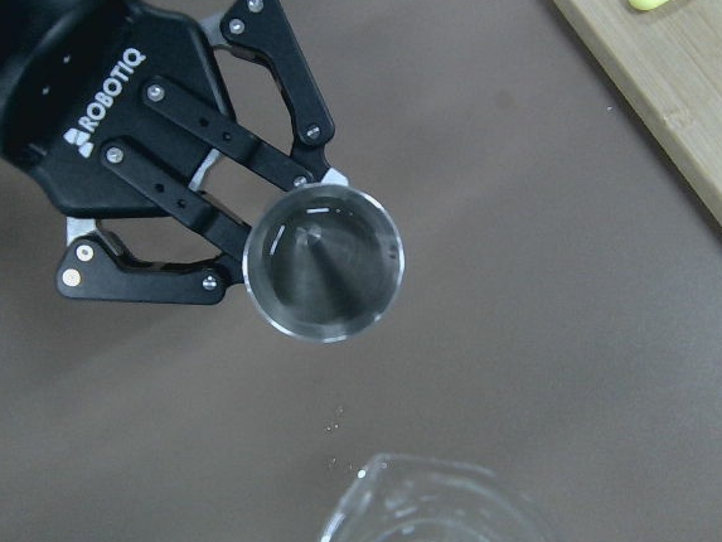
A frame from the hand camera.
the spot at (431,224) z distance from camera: 373 mm.
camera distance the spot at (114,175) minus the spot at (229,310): -171 mm.
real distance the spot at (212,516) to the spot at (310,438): 73 mm.
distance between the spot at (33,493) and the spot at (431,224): 294 mm.
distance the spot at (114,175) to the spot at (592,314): 279 mm.
